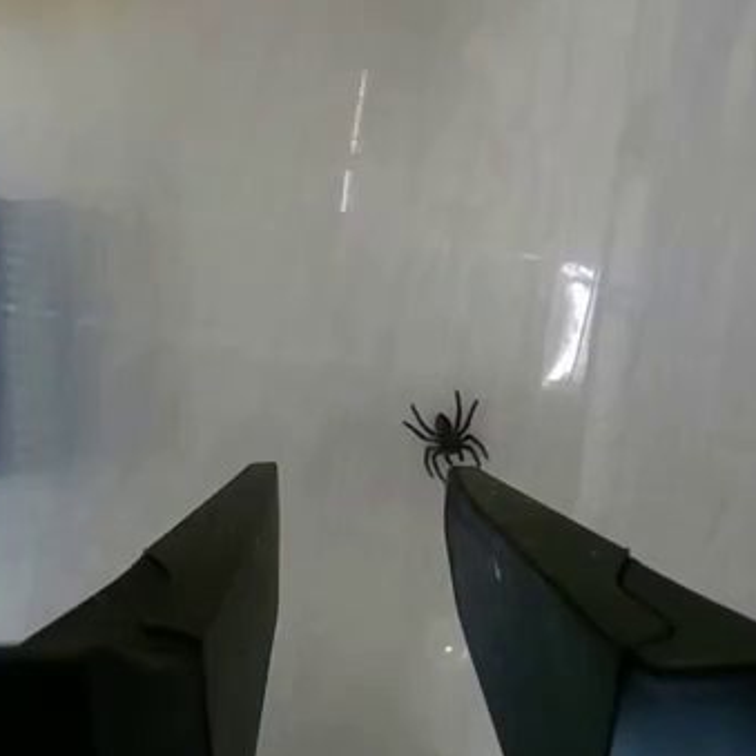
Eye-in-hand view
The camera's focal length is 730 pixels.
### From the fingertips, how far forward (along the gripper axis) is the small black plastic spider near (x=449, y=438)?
15.3 centimetres.

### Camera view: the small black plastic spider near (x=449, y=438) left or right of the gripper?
Right.

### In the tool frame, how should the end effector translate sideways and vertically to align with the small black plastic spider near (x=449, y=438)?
4.6 centimetres to the right; 6.2 centimetres down.

